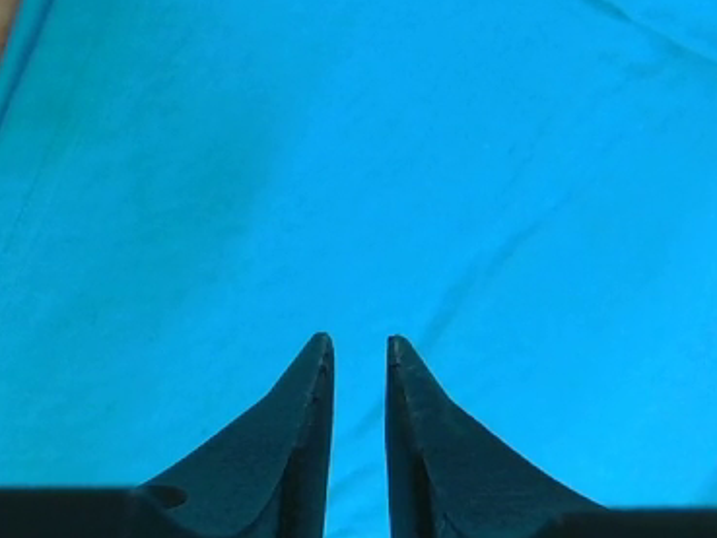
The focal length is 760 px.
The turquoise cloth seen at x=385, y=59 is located one hundred eleven millimetres from the end effector's fingertips.
